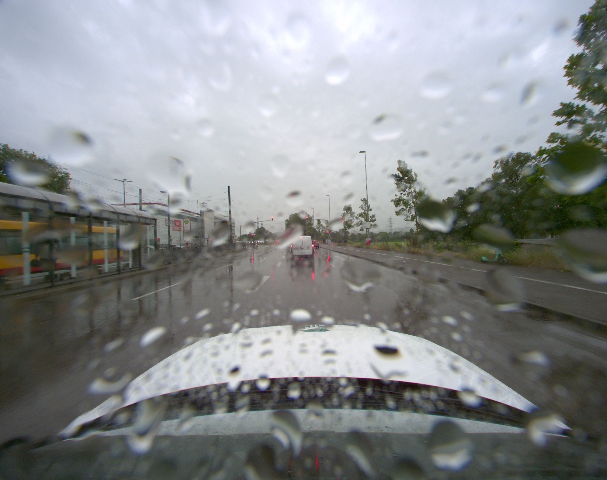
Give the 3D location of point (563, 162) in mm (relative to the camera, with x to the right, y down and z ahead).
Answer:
(8019, -2357, 7113)

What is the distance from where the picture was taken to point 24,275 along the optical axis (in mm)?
6821

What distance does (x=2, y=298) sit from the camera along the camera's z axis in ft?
19.6

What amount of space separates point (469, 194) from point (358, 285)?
52.8 metres

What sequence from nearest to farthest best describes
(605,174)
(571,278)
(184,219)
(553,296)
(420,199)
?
(553,296)
(571,278)
(605,174)
(184,219)
(420,199)

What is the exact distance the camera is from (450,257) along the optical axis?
1342 cm

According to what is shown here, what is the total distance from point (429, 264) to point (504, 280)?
4.44 m

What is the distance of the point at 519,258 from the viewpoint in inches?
372

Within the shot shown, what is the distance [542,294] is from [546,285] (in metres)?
1.09

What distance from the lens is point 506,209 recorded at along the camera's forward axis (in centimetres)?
3650

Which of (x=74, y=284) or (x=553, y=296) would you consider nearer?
(x=553, y=296)

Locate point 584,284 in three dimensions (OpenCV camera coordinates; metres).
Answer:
(7.06, 1.16, 5.80)

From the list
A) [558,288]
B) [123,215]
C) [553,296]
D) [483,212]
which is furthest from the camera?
[483,212]

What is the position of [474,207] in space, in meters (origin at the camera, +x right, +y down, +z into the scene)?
(28.63, -5.35, 39.10)

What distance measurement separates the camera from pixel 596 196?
6.70 metres

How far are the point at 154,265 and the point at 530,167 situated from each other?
17.7m

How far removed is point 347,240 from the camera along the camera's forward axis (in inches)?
1744

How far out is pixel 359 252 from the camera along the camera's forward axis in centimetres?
2236

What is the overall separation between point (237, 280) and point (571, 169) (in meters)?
11.4

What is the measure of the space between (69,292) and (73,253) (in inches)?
67.4

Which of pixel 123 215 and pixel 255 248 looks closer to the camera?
pixel 123 215

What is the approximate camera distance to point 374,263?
1402cm

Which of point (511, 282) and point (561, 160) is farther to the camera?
point (561, 160)
